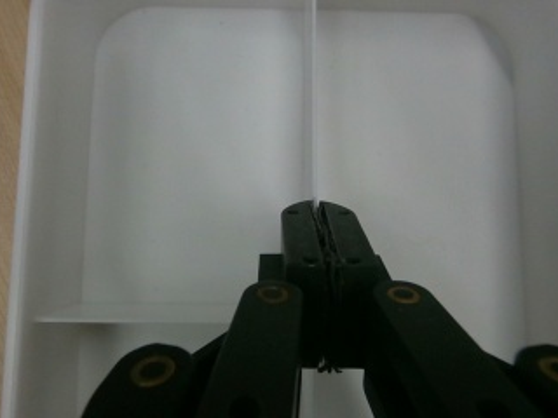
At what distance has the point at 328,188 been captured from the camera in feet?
0.424

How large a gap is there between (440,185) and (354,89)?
0.048 meters

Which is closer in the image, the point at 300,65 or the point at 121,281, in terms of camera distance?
the point at 121,281

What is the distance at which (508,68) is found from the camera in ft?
0.470

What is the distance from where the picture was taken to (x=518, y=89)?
0.142m

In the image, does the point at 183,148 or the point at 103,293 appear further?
the point at 183,148

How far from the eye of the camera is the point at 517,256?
139 millimetres

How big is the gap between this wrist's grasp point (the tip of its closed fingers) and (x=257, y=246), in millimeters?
22

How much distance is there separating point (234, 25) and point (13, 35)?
0.080 meters

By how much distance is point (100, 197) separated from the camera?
138mm

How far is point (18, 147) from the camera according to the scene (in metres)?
0.134

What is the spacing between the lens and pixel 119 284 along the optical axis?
119 mm

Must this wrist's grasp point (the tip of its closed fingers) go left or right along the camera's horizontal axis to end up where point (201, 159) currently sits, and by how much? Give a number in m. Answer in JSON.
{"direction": "left", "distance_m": 0.038}

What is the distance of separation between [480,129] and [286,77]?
7.5 cm

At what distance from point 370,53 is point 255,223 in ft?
0.255

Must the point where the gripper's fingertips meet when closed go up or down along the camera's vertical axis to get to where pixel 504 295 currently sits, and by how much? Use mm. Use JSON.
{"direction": "down", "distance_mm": 25}

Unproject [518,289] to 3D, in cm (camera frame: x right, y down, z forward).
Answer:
(8.8, 3.0, 13.7)

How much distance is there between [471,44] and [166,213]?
0.432ft

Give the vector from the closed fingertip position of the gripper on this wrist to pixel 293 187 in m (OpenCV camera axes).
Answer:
(-0.005, -0.014, 0.019)

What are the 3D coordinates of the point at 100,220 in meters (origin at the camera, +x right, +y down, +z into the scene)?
(-0.064, 0.004, 0.137)

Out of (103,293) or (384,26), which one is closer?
(103,293)

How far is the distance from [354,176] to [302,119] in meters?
0.030

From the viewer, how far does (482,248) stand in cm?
13.9

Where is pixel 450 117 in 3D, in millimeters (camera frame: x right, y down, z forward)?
(65, -34, 142)

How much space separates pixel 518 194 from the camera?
0.140 metres
